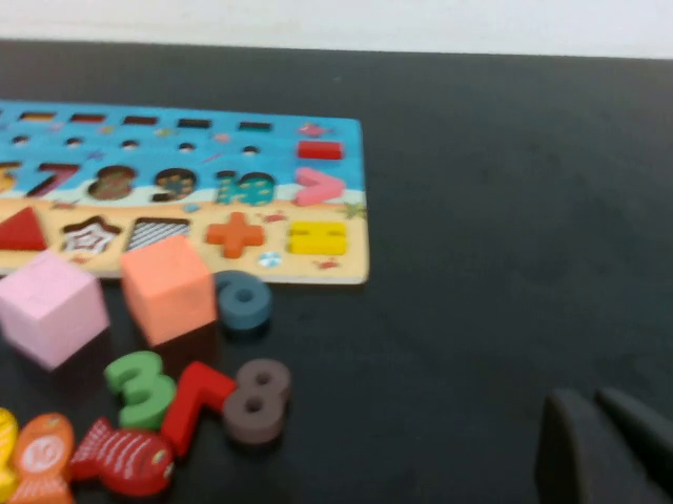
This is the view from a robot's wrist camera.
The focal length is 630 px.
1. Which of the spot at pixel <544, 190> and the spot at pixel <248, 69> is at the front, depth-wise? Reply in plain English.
The spot at pixel <544, 190> sits closer.
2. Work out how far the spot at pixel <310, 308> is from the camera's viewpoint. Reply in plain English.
310 mm, roughly.
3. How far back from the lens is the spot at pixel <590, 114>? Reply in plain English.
Depth: 452 mm.
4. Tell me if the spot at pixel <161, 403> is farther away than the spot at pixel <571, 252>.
nope
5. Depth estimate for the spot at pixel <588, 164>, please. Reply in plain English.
I'd estimate 408 mm.
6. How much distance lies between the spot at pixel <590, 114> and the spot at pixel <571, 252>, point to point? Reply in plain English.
About 154 mm apart.
